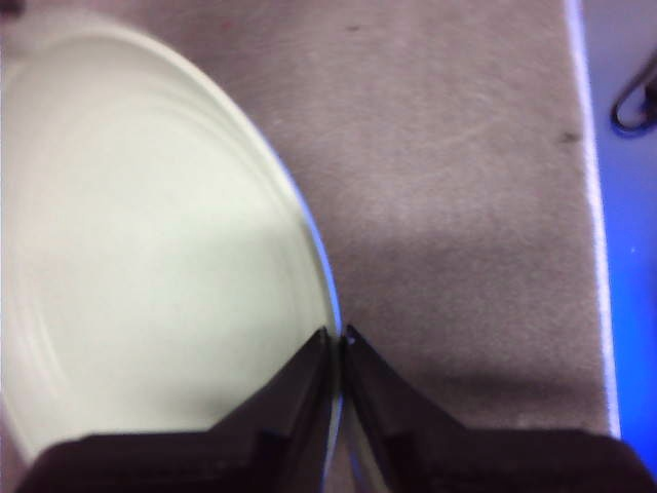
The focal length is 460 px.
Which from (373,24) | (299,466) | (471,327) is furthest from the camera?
(373,24)

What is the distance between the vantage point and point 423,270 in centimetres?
25.6

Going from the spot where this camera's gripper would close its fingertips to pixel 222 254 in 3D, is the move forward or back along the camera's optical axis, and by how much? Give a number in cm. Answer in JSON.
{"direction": "forward", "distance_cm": 3.5}

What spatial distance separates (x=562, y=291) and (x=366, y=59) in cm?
18.5

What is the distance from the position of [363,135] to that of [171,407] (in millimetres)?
193

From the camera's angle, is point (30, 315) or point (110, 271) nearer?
point (110, 271)

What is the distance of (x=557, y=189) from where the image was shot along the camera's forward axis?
8.86 inches

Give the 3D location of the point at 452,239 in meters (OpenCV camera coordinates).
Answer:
(0.062, -0.004, 0.250)

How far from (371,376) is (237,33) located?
356 millimetres

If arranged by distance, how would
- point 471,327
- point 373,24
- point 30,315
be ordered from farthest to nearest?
point 373,24 > point 471,327 > point 30,315

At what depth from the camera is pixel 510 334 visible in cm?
22.6

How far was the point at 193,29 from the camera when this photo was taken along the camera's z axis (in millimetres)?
415

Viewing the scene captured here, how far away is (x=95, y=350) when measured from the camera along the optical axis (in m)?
0.186

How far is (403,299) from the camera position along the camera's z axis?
25.9 centimetres

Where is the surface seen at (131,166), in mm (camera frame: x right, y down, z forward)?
(-71, -28, 163)

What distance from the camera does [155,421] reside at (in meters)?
0.175

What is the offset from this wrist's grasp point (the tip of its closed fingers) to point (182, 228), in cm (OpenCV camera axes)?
(-5.4, -3.6, 3.8)

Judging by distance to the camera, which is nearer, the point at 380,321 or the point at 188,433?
the point at 188,433

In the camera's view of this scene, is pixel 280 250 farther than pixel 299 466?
Yes

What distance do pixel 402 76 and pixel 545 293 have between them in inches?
5.97

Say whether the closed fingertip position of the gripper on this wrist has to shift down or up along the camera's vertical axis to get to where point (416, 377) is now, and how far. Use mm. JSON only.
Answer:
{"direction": "down", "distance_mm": 40}

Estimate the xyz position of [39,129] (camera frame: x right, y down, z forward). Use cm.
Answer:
(-10.9, -4.3, 17.2)

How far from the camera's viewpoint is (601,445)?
5.5cm

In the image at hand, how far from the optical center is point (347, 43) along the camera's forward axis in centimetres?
31.2

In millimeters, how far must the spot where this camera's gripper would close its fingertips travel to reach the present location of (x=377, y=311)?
146

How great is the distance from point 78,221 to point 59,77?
5.1 centimetres

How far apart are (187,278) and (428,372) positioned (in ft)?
0.464
